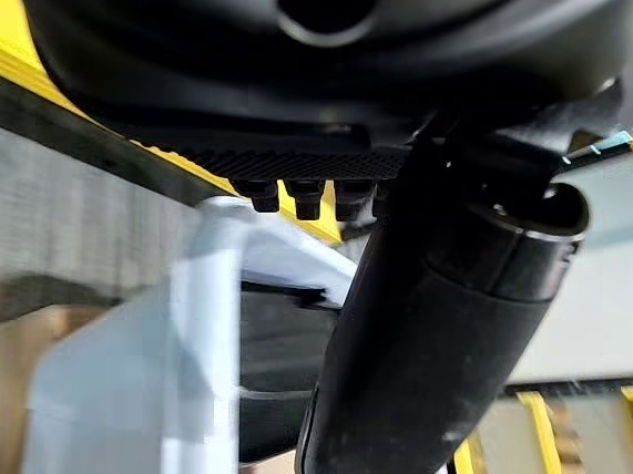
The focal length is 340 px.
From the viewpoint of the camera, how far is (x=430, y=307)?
0.216 feet

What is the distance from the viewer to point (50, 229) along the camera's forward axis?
0.509 m

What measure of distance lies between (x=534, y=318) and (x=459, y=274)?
20 mm

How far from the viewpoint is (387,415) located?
80 millimetres

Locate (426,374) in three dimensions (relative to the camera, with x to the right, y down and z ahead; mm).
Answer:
(24, 31, 72)

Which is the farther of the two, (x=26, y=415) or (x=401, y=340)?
(x=26, y=415)

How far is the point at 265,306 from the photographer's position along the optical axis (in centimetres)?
31.2

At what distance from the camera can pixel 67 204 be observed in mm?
540

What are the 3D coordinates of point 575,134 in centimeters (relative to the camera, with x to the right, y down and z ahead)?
(4.4, -1.7, 5.5)

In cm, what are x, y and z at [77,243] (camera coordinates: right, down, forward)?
(-36.6, 1.0, 53.5)

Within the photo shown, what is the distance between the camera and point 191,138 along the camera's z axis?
2.63 inches

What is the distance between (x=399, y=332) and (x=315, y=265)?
0.230 meters

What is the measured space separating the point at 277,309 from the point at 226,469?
166 mm

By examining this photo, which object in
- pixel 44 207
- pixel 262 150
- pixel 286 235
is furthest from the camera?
pixel 44 207

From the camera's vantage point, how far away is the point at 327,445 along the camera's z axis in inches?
3.67

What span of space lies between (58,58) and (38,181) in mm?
591

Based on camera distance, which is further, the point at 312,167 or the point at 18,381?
the point at 18,381

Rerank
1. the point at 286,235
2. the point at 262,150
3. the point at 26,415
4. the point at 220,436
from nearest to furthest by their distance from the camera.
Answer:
the point at 262,150 → the point at 220,436 → the point at 286,235 → the point at 26,415

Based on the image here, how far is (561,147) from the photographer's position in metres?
0.054

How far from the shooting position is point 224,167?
8.1 cm

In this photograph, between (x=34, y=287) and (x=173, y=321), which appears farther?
(x=34, y=287)

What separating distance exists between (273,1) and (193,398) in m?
0.172

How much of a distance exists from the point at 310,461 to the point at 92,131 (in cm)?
69.1
